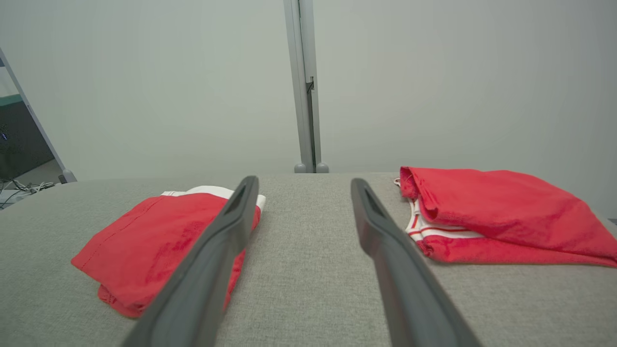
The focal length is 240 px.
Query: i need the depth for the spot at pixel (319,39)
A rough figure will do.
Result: Around 0.59 meters.
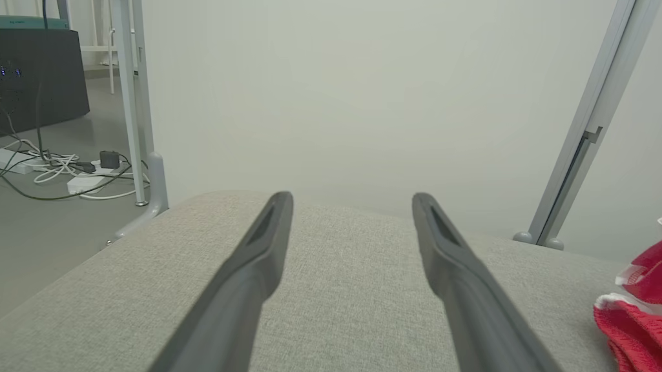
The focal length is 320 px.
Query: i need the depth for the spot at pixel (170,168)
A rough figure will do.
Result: Around 0.93 meters.
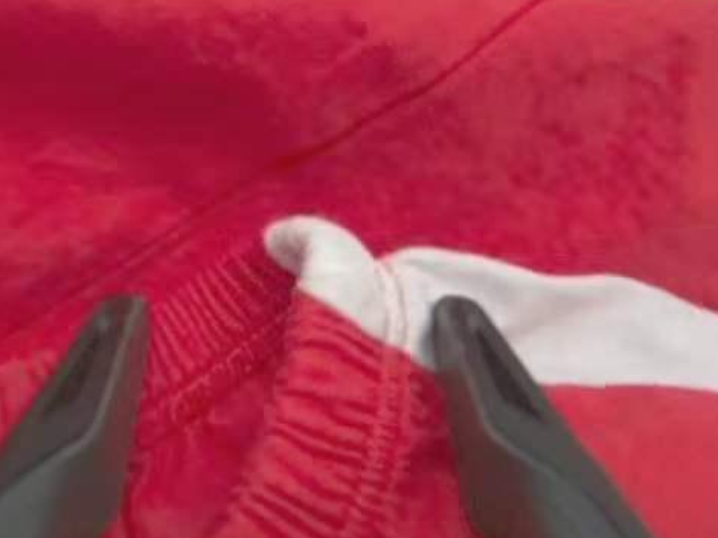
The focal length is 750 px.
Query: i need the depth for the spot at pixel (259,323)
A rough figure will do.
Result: Around 0.11 meters.
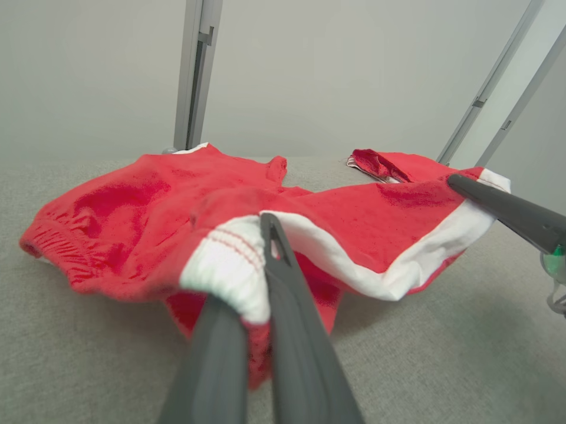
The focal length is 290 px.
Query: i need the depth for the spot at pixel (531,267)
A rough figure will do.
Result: Around 0.37 meters.
